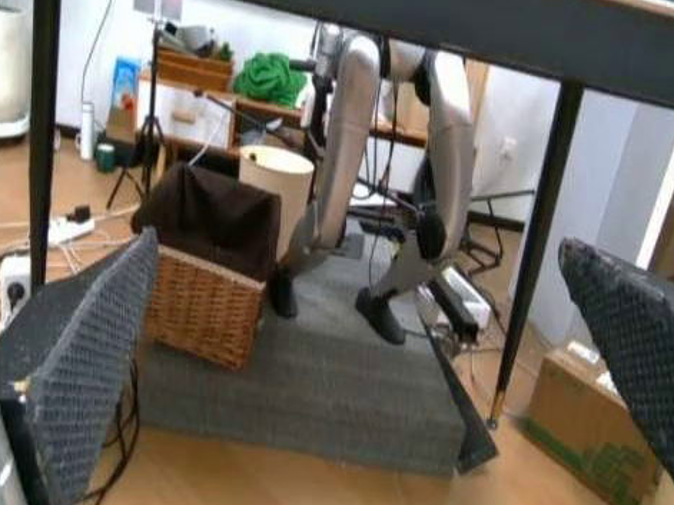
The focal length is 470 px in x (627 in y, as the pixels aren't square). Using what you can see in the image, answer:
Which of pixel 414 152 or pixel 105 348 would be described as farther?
pixel 414 152

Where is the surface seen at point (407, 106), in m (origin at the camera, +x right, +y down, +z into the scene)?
(0.366, -0.575, 2.450)

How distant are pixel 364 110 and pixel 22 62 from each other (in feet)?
6.465

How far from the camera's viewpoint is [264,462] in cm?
105.2

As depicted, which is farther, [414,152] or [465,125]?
[414,152]

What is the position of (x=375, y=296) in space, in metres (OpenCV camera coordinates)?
(0.115, 0.099, 1.408)

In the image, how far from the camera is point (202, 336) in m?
1.066

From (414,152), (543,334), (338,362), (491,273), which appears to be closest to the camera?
(338,362)

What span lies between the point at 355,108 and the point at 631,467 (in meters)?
0.940

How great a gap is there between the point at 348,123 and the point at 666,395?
101.8 centimetres

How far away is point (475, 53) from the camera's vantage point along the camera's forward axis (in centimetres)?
31.1

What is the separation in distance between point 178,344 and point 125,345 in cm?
102.9

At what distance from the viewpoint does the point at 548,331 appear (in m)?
1.921

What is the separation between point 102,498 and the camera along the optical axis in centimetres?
87.8

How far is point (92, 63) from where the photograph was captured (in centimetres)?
243.9

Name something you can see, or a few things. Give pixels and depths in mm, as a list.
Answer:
- wicker basket [205, 286]: 1029 mm

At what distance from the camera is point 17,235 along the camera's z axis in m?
1.572

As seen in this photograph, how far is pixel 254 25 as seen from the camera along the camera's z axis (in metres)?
2.518
